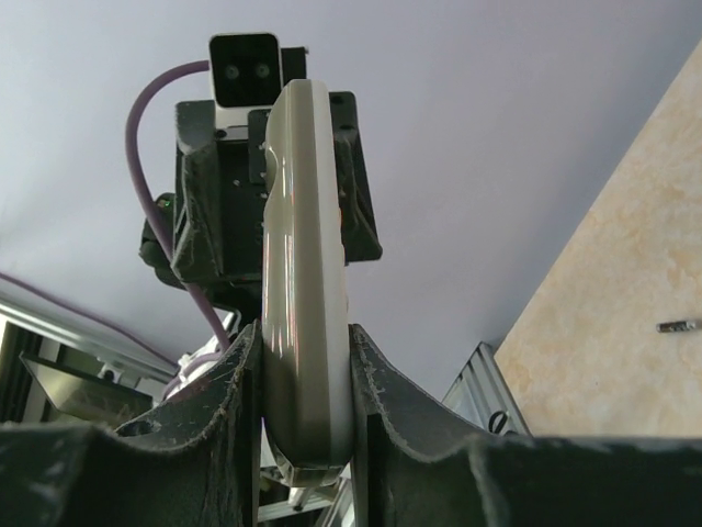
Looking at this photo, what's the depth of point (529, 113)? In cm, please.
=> About 70.0 cm
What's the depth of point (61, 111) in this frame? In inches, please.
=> About 27.4 in
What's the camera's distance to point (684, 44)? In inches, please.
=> About 26.2 in
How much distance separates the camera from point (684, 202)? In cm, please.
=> About 52.8 cm
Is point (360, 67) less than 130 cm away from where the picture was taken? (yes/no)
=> Yes
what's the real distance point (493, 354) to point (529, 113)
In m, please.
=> About 0.385 m
